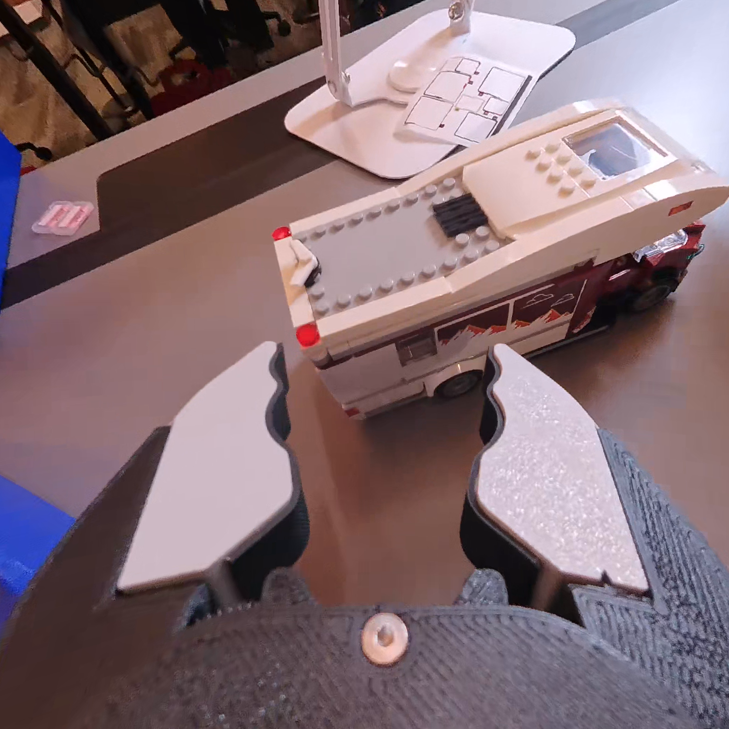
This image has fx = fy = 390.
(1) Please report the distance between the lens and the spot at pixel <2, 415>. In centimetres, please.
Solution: around 26.3 centimetres
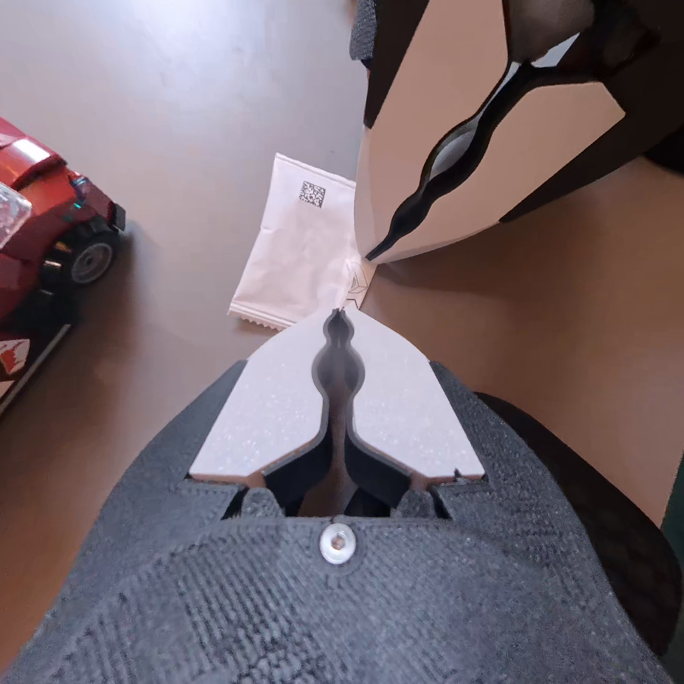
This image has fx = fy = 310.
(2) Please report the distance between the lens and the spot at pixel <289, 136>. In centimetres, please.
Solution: around 14.3 centimetres
